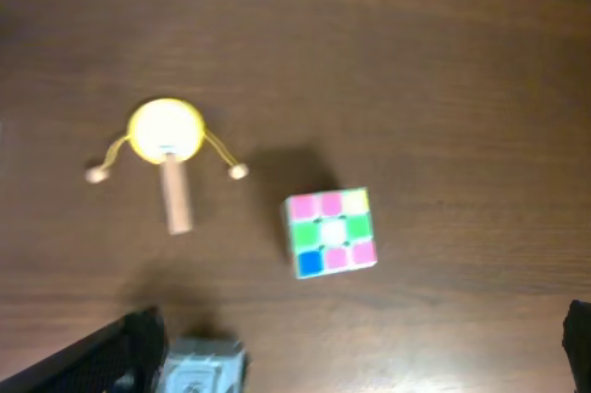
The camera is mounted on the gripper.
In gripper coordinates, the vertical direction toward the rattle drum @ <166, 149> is down.
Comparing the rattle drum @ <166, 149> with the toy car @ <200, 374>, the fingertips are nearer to the toy car.
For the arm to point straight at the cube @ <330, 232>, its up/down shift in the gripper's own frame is 8 cm down.
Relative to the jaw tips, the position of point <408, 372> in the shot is lower.
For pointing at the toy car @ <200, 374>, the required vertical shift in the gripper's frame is down.
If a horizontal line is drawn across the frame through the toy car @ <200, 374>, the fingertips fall above it.
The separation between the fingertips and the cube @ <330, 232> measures 18 cm.
